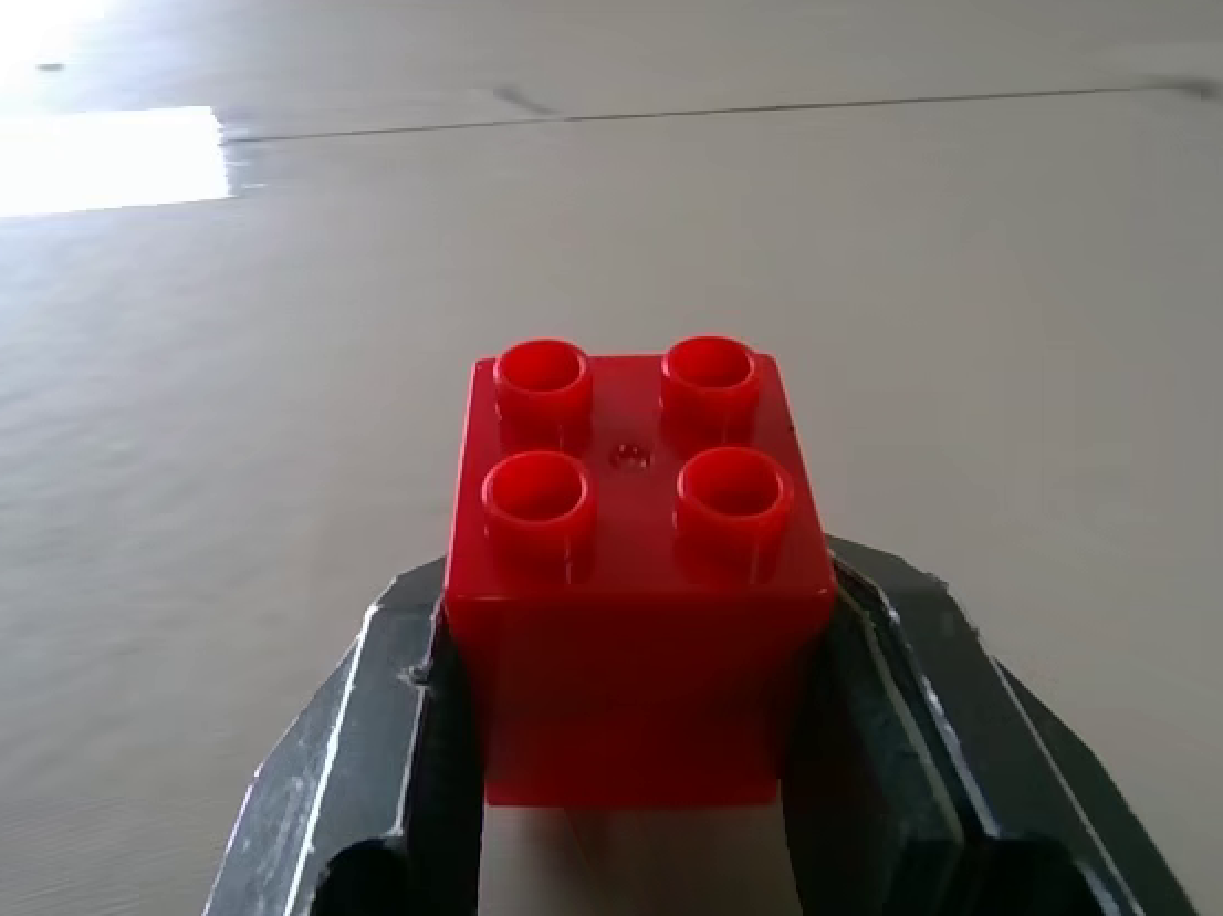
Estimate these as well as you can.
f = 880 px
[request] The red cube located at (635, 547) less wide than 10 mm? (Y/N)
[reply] N
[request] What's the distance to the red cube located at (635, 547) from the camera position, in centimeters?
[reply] 7.2 cm
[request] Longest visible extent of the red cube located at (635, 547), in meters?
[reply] 0.046 m
